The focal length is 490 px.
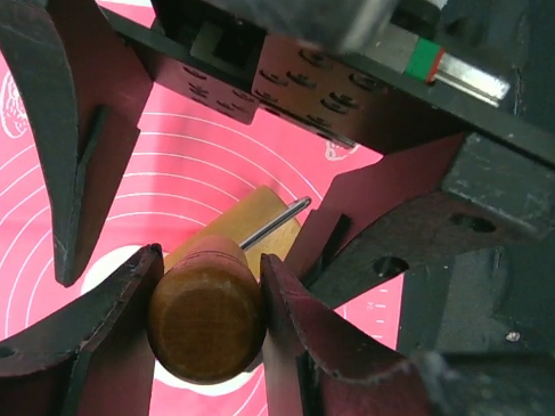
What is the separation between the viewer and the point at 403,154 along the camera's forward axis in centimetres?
11.8

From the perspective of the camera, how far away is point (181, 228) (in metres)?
0.295

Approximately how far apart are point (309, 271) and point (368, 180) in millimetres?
31

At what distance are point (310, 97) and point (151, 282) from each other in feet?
0.196

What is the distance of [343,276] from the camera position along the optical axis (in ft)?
0.446

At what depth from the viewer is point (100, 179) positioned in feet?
0.478

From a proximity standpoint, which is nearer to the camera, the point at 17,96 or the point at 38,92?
the point at 38,92

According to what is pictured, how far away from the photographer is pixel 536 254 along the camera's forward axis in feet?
1.099

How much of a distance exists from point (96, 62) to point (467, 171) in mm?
84

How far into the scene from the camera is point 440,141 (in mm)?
103

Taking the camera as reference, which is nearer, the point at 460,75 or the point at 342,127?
the point at 460,75

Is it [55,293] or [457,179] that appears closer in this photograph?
[457,179]

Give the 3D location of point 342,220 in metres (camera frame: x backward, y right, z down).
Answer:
(-0.134, 0.017, 0.003)

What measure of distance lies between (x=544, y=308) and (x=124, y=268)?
0.996 ft

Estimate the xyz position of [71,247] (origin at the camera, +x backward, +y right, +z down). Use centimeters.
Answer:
(-15.1, -6.6, 1.3)

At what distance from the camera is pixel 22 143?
0.912 feet

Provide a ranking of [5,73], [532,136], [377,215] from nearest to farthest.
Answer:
[532,136]
[377,215]
[5,73]

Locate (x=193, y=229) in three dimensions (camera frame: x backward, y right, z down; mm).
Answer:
(-296, -52, 13)

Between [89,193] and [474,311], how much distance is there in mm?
269

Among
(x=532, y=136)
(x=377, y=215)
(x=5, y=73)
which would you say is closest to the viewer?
(x=532, y=136)

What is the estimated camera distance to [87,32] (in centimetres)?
10.1

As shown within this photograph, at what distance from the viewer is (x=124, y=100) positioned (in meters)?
0.142
